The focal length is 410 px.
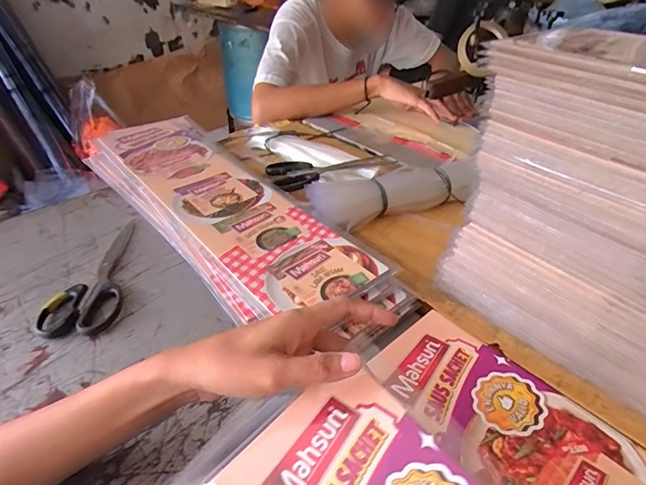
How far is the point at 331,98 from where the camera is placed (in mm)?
812

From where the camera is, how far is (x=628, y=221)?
0.263m

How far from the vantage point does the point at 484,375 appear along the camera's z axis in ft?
1.113

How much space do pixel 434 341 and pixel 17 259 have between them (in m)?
0.493

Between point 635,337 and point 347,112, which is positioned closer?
point 635,337

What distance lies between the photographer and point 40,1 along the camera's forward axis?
2020mm

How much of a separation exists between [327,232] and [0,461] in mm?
323

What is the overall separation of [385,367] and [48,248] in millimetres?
440

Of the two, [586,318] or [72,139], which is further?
[72,139]

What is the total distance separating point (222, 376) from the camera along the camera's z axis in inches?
9.84

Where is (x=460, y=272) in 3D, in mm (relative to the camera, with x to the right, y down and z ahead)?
(135, 29, 396)

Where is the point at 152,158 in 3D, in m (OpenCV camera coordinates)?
(-0.263, -0.130, 0.644)

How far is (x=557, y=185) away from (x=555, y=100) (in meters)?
0.060

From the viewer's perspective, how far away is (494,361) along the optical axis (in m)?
0.350

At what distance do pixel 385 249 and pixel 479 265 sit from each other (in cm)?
13.8

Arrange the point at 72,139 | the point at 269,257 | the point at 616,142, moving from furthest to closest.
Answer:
the point at 72,139 > the point at 269,257 > the point at 616,142

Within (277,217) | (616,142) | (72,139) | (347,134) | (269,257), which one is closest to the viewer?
(616,142)

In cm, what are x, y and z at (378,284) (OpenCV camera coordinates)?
(5.5, 4.1, 39.9)

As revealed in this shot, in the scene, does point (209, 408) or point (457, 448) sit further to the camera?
point (209, 408)

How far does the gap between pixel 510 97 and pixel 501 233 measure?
117mm

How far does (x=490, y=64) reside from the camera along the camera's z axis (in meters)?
0.303

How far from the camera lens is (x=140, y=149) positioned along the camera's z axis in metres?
0.665

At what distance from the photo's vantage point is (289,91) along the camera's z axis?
816mm
